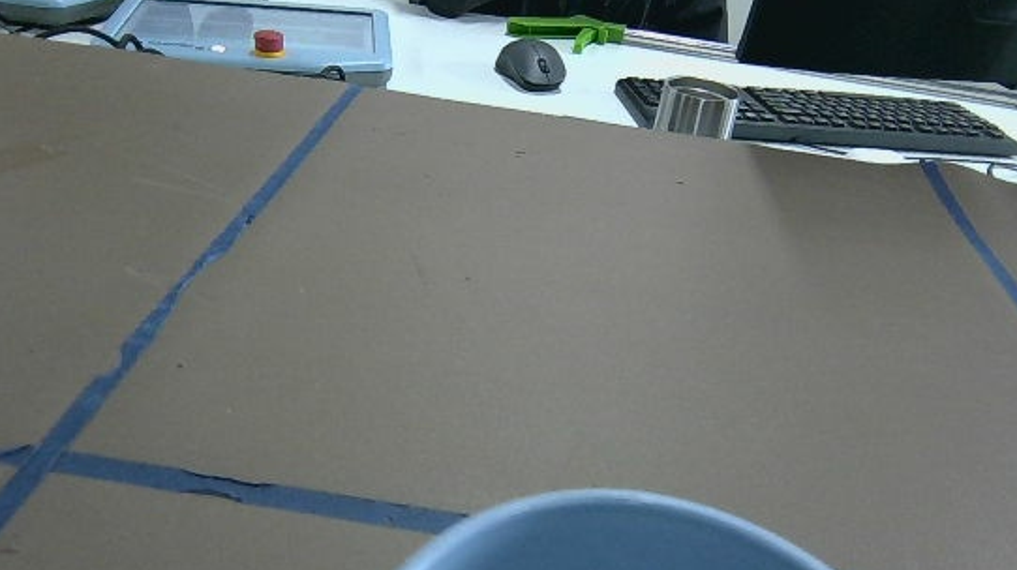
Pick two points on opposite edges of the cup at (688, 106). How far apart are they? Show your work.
Real size ≈ 5.4 cm
Opposite edges: (660, 101), (733, 115)
Size in the image = √((733 − 660)² + (115 − 101)²) = 74 px
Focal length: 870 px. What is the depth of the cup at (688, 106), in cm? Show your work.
Depth = focal length × real size ÷ size in the image = 870 × 5.4 ÷ 74 = 63.5 cm
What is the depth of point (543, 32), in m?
1.167
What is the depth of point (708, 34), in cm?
132.1
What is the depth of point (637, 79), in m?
0.991
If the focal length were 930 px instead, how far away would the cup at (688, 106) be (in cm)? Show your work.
Depth = focal length × real size ÷ size in the image = 930 × 5.4 ÷ 74 = 67.9 cm
